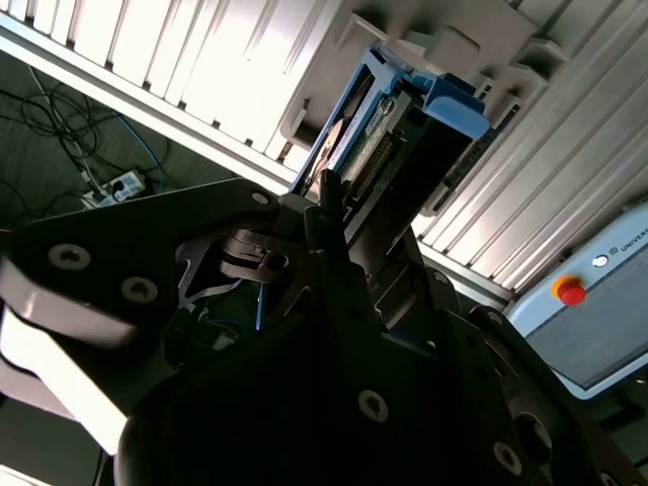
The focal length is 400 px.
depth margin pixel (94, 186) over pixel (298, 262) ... 125.4 centimetres
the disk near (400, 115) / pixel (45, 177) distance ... 158.2 centimetres
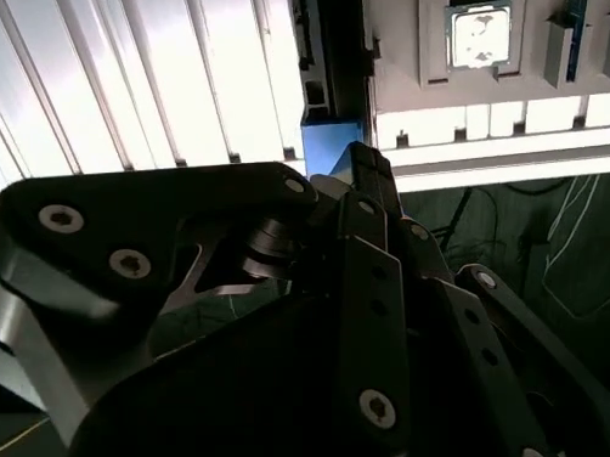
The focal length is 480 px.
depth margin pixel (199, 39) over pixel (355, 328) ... 22.3 centimetres
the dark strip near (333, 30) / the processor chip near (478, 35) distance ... 16.1 centimetres
